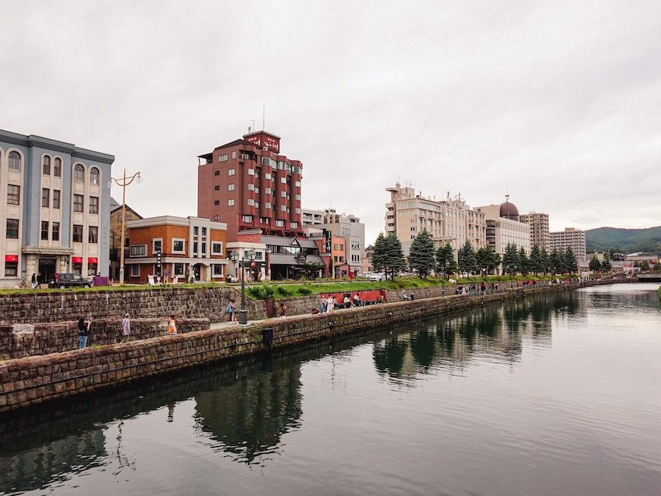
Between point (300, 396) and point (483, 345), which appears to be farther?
point (483, 345)

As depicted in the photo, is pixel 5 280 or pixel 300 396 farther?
pixel 5 280

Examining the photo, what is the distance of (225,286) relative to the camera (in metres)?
46.9

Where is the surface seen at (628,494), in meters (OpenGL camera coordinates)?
(9.52, -7.89, -14.37)

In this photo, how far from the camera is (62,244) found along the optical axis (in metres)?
51.4

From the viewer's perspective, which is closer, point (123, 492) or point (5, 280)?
point (123, 492)

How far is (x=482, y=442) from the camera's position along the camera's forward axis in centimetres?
1824

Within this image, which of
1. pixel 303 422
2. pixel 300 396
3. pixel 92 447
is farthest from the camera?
pixel 300 396

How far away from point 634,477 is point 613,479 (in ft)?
2.78

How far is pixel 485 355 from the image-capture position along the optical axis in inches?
1501

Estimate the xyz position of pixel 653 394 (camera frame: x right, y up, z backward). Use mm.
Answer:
(18287, -8349, -25573)

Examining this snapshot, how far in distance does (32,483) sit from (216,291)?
30.5 metres

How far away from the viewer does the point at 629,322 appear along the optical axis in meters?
59.7

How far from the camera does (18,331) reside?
2449 centimetres

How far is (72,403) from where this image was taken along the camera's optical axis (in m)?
22.4

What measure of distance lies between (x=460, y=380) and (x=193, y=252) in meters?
50.6

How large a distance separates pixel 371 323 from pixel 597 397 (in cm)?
3218

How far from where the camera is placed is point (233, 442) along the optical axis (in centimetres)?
1833

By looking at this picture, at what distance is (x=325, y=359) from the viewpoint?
120ft

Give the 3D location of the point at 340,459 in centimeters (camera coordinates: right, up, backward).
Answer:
(37, -814, -1665)

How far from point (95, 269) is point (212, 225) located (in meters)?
21.6

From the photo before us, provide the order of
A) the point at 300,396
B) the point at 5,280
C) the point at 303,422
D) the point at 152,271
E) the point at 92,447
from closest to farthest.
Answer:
the point at 92,447
the point at 303,422
the point at 300,396
the point at 5,280
the point at 152,271

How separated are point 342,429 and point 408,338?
3030 centimetres
